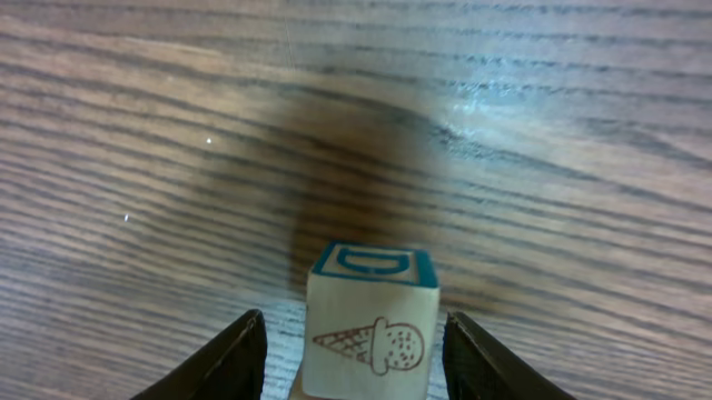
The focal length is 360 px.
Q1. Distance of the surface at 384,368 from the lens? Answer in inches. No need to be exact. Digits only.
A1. 3

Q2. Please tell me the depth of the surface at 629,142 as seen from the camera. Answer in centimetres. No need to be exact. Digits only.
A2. 10

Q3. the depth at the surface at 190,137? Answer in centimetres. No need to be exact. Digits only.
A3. 11

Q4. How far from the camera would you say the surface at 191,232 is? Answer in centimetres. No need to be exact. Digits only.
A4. 11

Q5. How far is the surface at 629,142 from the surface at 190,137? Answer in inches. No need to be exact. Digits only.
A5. 5

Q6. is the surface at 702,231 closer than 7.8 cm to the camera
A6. Nope

